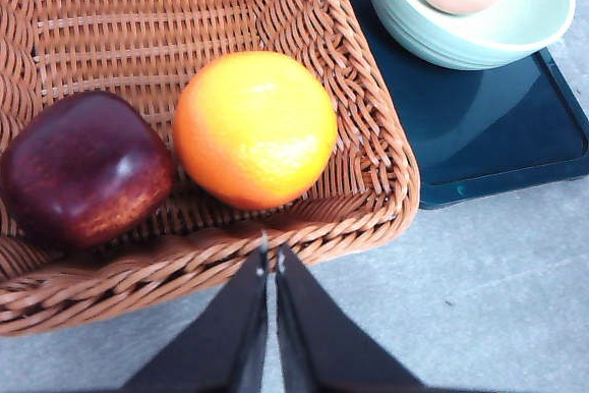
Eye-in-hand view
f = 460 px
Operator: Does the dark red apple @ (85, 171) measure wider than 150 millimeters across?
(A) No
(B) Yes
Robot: A
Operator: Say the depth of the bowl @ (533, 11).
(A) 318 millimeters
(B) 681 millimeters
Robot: A
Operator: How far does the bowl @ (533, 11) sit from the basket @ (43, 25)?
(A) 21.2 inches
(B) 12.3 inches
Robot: B
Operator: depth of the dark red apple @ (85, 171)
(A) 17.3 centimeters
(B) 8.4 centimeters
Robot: A
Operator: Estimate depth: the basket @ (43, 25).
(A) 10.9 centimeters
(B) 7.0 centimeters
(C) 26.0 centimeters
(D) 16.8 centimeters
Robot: C
